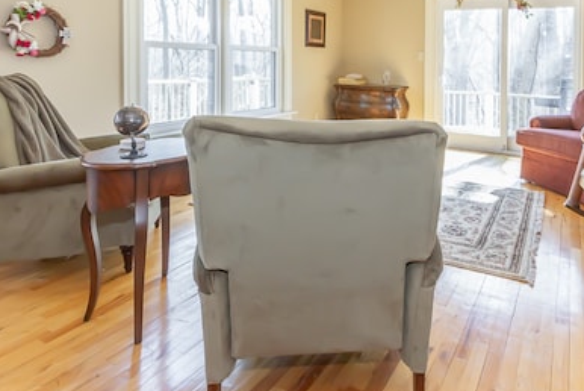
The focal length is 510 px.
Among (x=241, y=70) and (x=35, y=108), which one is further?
(x=241, y=70)

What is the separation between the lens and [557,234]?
10.8 feet

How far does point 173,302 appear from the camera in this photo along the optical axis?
2.55 m

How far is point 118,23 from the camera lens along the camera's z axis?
4039 mm

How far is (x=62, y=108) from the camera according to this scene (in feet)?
12.4

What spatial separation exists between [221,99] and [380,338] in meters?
3.90

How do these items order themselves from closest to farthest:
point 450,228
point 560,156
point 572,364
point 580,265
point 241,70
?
point 572,364, point 580,265, point 450,228, point 560,156, point 241,70

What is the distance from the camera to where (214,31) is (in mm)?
4966

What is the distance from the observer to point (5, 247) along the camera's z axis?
8.65 feet

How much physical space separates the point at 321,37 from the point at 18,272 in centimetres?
470

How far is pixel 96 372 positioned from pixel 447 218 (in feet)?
8.28

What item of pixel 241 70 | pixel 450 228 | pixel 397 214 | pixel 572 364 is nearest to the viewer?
pixel 397 214

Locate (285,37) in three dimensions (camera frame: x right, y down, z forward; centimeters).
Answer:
(-6, -182, 587)

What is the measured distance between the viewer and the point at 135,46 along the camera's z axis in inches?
164

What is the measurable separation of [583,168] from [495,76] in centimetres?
273

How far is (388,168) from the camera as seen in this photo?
4.42 feet

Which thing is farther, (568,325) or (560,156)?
(560,156)

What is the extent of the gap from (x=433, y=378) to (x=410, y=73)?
5382 millimetres

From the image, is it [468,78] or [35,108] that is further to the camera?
[468,78]

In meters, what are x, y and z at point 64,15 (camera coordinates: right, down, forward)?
(-1.53, -1.23, 3.69)

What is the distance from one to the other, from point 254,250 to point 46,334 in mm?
1284

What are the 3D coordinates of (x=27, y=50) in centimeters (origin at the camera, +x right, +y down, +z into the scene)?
(-164, -92, 344)

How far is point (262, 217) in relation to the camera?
4.65 feet
